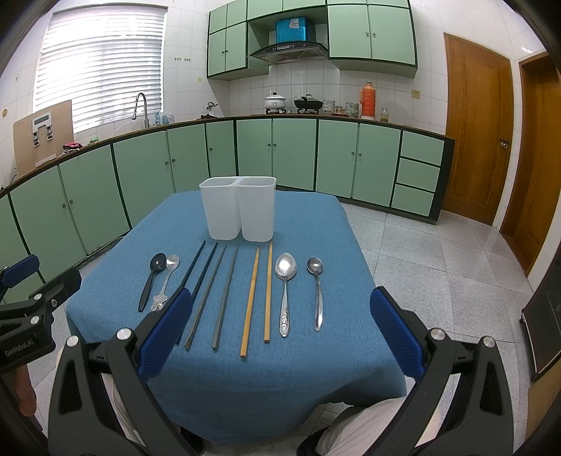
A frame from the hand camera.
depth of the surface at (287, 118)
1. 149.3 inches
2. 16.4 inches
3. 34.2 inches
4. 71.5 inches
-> 4. 71.5 inches
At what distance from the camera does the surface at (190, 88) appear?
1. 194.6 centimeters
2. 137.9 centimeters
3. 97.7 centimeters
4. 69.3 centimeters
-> 1. 194.6 centimeters
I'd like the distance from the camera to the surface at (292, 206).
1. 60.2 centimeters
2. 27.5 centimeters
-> 1. 60.2 centimeters
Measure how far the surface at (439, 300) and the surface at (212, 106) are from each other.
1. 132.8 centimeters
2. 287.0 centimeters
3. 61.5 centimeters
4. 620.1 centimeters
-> 2. 287.0 centimeters
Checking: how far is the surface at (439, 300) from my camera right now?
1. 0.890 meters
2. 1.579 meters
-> 1. 0.890 meters
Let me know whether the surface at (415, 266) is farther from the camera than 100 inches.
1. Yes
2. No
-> 2. No
